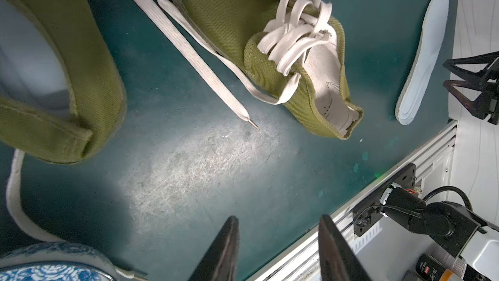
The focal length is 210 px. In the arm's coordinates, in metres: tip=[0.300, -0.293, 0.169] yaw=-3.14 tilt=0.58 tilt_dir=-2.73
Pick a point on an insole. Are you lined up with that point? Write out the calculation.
Insole: at (37, 83)
Where the gripper would land: (204, 131)
Offset right in the picture ≈ -0.109 m
Offset up in the picture ≈ 0.057 m
Picture right, in the arm's axes = (cos(yaw), sin(yaw)) = (cos(-3.14), sin(-3.14)) = (-1.000, -0.002)
Picture up, in the arm's axes = (-sin(yaw), cos(yaw)) = (0.002, -1.000)
Move = offset right × picture right + offset up × picture up = -0.109 × (-1.000, -0.002) + 0.057 × (0.002, -1.000) = (0.109, -0.057) m
New position = tip + move = (0.300, -0.293) + (0.109, -0.057) = (0.409, -0.350) m
Length of the move = √(0.109² + (-0.057)²) = 0.123 m
Lined up (within 0.02 m)? 0.123 ≥ 0.02, so no
